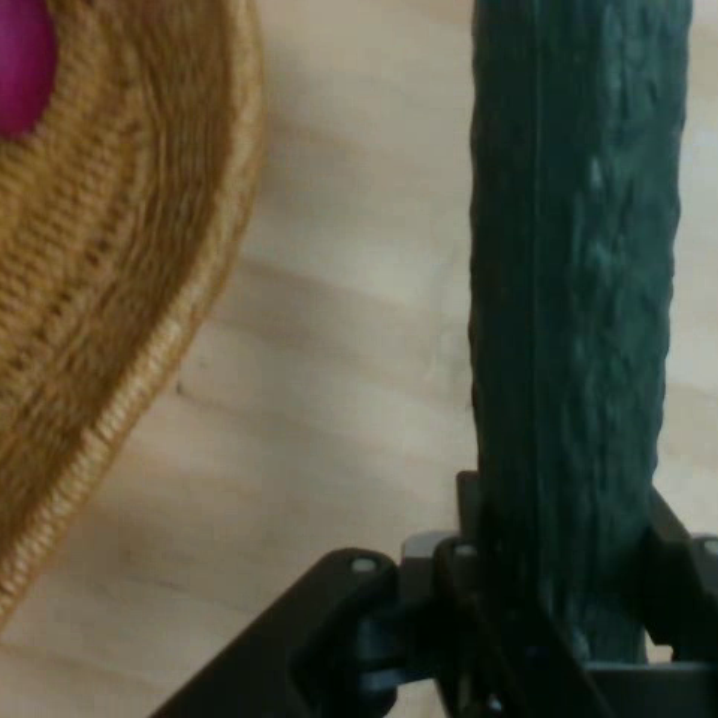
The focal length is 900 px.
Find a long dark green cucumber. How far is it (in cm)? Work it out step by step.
Position in the image: (578, 298)
Opposite edges: (470, 328), (669, 330)
Span in pixels = √((669 − 470)² + (330 − 328)²) = 199 px
Actual span ≈ 3.1 cm
Depth = focal length × actual span ÷ span in pixels = 900 × 3.1 ÷ 199 = 14.0 cm
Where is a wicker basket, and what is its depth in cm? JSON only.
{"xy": [60, 376], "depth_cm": 28.4}
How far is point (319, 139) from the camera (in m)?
0.298
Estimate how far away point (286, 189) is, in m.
0.297
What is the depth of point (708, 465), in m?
0.301
